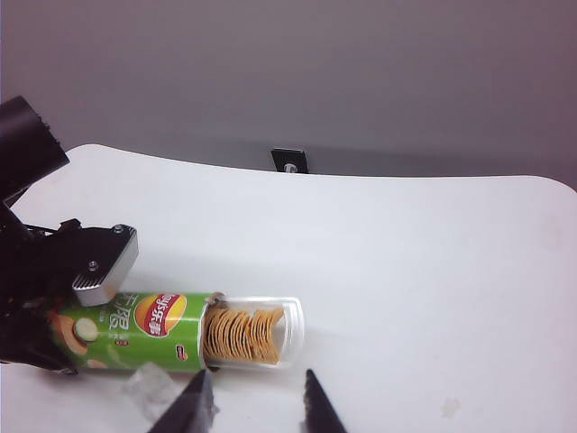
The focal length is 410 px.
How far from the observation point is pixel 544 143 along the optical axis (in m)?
0.749

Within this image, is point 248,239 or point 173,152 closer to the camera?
point 248,239

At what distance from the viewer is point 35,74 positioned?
1.019 meters

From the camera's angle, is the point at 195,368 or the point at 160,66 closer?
the point at 195,368

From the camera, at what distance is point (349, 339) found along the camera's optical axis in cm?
37.3

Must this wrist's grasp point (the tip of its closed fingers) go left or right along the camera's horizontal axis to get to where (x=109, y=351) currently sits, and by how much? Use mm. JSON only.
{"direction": "left", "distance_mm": 138}

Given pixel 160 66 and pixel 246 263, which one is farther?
pixel 160 66

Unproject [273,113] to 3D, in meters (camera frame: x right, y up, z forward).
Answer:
(-0.044, 0.222, 0.892)

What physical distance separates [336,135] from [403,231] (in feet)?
1.589

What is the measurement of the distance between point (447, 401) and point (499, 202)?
223 millimetres

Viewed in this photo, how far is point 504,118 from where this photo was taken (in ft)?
2.407

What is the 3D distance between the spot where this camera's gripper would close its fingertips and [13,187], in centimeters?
25.8

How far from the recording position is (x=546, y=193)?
43.9 cm

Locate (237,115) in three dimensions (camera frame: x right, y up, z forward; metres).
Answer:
(-0.127, 0.227, 0.929)

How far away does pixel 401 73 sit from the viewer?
723mm

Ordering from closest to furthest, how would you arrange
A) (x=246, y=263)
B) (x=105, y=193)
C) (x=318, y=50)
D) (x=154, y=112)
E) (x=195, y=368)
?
1. (x=195, y=368)
2. (x=246, y=263)
3. (x=105, y=193)
4. (x=318, y=50)
5. (x=154, y=112)

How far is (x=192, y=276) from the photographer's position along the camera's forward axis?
454mm

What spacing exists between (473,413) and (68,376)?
1.206ft

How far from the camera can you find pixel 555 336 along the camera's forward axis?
13.44 inches

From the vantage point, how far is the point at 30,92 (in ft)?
3.548

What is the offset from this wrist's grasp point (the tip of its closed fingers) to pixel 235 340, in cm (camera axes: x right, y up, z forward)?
(-3.6, -6.0, 22.2)

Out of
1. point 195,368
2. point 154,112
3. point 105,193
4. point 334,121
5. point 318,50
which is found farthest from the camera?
point 154,112

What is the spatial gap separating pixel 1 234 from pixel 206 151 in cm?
79.1

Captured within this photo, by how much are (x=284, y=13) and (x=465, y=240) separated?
0.503 metres

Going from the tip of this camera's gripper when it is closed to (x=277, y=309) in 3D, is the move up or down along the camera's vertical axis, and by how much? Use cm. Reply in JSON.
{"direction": "down", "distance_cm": 3.9}

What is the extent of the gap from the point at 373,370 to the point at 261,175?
29.0cm

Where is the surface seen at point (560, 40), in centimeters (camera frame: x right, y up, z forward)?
(39.1, 25.6, 60.0)
